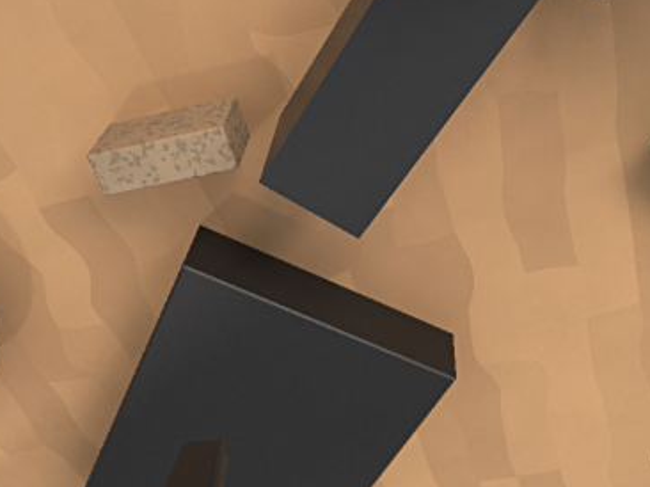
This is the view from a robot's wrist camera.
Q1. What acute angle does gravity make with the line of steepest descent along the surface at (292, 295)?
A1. 0°

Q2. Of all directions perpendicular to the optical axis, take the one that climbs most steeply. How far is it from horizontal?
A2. 33°

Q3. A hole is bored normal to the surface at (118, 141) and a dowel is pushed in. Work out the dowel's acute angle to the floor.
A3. 1°

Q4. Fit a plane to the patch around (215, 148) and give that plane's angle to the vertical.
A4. 89°

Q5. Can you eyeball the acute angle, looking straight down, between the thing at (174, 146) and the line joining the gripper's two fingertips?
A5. 13°

